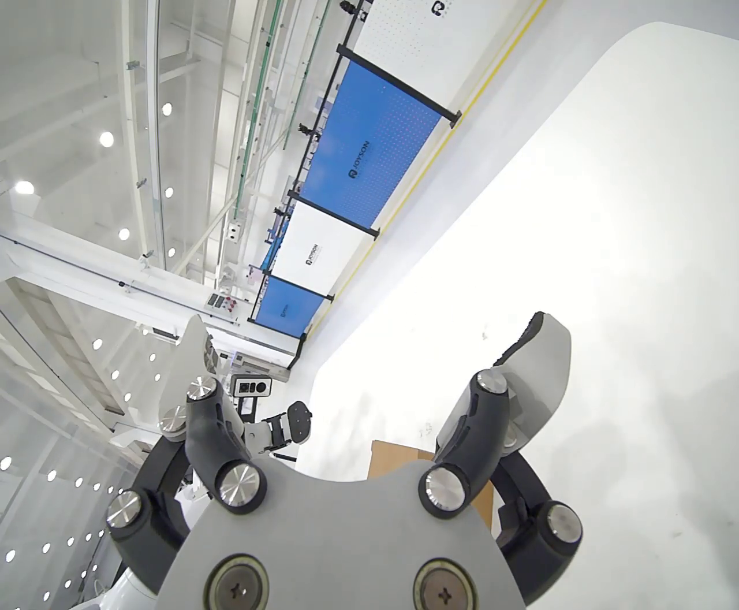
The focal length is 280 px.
Is it the spot at pixel column 124, row 511 or the spot at pixel column 115, row 244 that's closer to the camera? Answer: the spot at pixel column 124, row 511
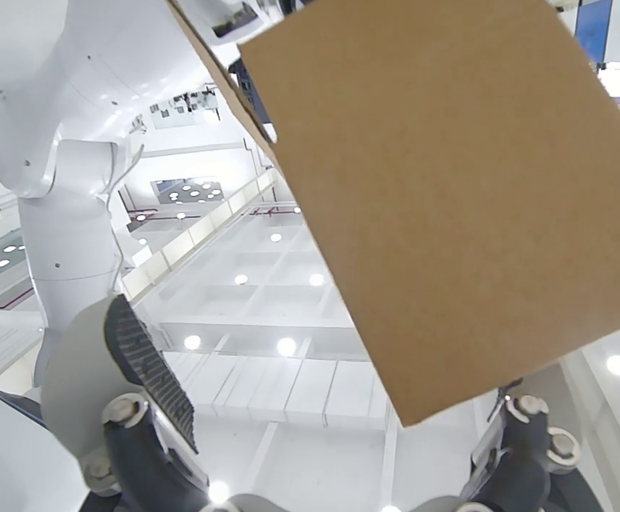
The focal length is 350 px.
Is it the spot at pixel column 26, row 437 or the carton at column 475, row 185 that's closer to the camera? Answer: the carton at column 475, row 185
